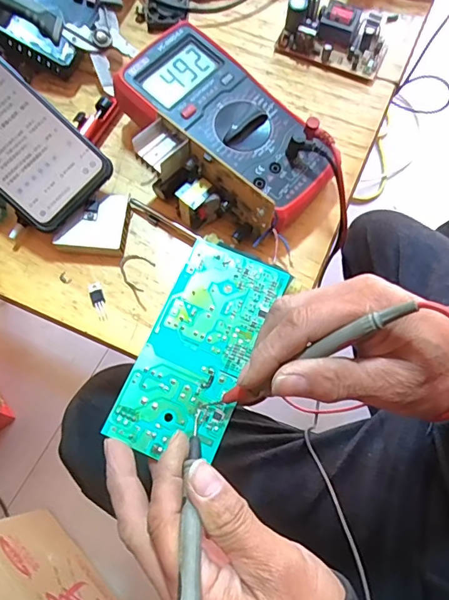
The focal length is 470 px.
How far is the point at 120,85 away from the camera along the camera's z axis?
36.6cm

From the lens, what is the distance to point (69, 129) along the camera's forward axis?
1.175 feet

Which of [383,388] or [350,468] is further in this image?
[350,468]

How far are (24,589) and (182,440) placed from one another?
42.8cm

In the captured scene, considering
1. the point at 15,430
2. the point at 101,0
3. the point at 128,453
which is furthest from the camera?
the point at 15,430

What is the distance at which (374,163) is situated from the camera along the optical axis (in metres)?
1.02

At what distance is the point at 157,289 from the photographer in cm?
36.7

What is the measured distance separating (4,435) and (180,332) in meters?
0.71

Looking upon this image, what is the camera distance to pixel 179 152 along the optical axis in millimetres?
347

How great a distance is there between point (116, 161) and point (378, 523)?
384 millimetres

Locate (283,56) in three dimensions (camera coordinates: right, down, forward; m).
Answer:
(0.056, -0.229, 0.439)

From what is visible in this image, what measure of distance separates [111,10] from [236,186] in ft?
0.71

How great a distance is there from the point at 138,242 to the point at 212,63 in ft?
0.52

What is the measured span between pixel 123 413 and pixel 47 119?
0.23m

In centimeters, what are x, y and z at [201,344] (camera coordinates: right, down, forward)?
(-1.6, 3.0, 31.2)

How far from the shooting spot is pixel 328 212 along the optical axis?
392mm

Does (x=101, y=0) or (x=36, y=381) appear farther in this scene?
(x=36, y=381)

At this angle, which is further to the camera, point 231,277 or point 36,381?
point 36,381

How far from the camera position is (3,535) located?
0.60 meters

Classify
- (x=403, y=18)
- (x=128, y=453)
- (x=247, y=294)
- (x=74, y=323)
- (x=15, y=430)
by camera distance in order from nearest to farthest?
1. (x=128, y=453)
2. (x=247, y=294)
3. (x=74, y=323)
4. (x=403, y=18)
5. (x=15, y=430)

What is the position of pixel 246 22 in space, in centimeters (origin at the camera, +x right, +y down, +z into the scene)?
(2.2, -27.3, 45.7)

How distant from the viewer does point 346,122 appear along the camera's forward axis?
422mm

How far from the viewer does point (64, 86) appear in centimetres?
42.8
